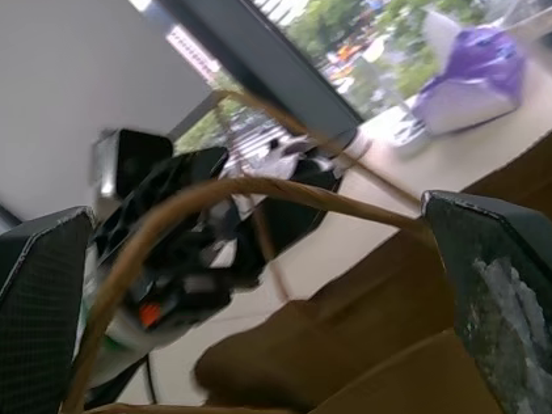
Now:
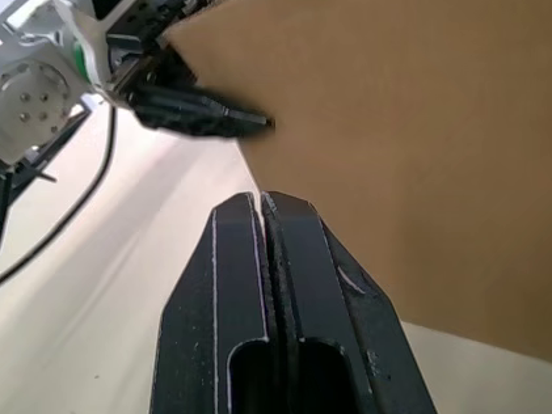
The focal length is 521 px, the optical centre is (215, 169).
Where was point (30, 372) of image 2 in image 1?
out of view
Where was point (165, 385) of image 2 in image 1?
on the gripper
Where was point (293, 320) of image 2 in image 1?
on the gripper
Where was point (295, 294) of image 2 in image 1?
on the gripper
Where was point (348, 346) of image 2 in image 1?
on the gripper
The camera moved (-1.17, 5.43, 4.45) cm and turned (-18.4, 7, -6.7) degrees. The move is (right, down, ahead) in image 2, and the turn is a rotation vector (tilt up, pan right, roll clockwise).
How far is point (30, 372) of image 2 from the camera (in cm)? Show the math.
Match in image 1: out of view, so can't triangulate
Depth: about 37.3 cm
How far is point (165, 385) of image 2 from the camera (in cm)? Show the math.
Match in image 1: it moves with the camera, so can't triangulate
Depth: about 6.0 cm
